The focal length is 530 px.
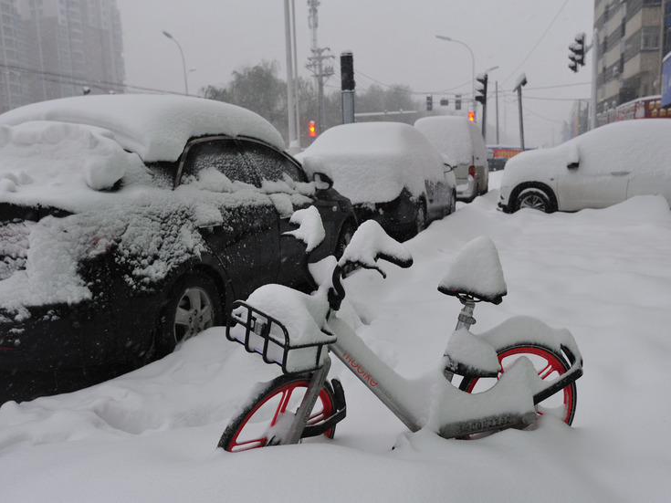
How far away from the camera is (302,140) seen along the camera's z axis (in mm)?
46981

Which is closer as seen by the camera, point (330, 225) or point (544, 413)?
point (544, 413)

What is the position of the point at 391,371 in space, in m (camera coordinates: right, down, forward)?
(0.21, 0.46, 2.03)

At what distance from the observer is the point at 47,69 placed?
119 feet

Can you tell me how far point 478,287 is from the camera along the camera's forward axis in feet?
6.46

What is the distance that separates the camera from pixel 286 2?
1741 cm

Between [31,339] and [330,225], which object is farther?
[330,225]

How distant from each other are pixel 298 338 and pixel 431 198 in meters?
6.14

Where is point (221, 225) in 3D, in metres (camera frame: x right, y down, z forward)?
(-0.71, -0.16, 3.40)

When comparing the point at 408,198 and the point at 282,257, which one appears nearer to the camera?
the point at 282,257

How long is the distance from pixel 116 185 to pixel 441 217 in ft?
19.4

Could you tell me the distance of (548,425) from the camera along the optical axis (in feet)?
6.91

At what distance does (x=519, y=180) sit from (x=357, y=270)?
15.7 feet

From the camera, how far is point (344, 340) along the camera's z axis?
1.95m

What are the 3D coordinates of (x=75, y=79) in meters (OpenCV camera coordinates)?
(-15.09, -9.99, 32.18)

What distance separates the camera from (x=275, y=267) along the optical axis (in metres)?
3.96

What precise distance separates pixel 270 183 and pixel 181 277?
1.34 m

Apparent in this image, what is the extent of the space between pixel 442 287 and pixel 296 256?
2.32m

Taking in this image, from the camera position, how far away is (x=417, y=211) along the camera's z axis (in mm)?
6778

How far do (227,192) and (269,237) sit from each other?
1.59 ft

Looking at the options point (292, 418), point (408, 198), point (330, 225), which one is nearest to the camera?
point (292, 418)

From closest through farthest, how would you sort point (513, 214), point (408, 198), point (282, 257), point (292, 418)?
point (292, 418), point (282, 257), point (408, 198), point (513, 214)

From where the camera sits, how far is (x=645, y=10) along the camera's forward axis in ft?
143
